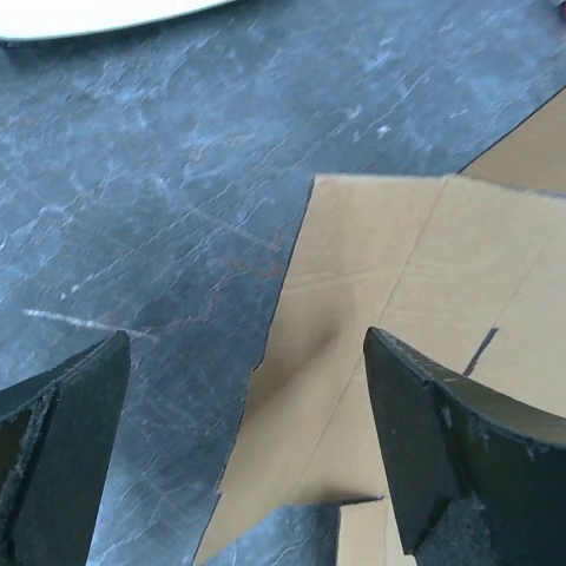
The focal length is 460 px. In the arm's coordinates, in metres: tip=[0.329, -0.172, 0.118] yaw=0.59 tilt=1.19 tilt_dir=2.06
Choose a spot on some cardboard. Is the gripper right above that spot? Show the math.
Cardboard: pixel (446, 260)
Spot straight below the gripper: (200, 375)
Offset right in the image ≈ 0.072 m
Offset up in the image ≈ 0.031 m
Image right, in the arm's axes = (cos(yaw), sin(yaw)) = (cos(0.59), sin(0.59)) = (0.831, 0.556)
Image up, in the arm's axes = (-sin(yaw), cos(yaw)) = (-0.556, 0.831)
Move = offset right × image right + offset up × image up = 0.072 × (0.831, 0.556) + 0.031 × (-0.556, 0.831) = (0.043, 0.066) m
Goal = tip + move = (0.329, -0.172) + (0.043, 0.066) = (0.372, -0.106) m
Length of the move = √(0.043² + 0.066²) = 0.079 m
Lined up (within 0.02 m)? 0.079 ≥ 0.02, so no
